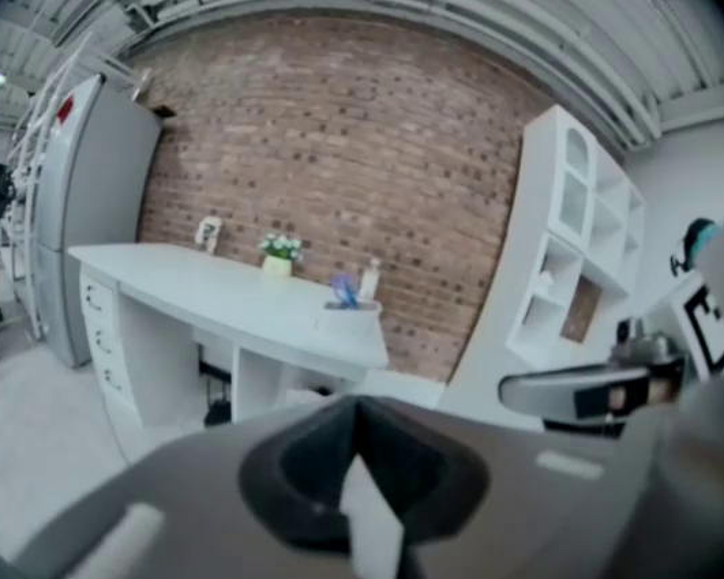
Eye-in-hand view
- Say how far the spot at column 296, row 119 is from the spot at column 281, row 236. Give it in centimetres.
= 62.7
- How long would a straight line from the spot at column 541, row 289 to the spot at column 197, row 183 be? Give it in centimetres.
= 178.0
- What is the distance between the spot at column 464, row 269 and the spot at column 528, row 188, measured point to point? Give it in centimetres.
= 51.1
- From the camera, how far is the spot at column 405, row 210? Give it in centimetres.
= 93.4
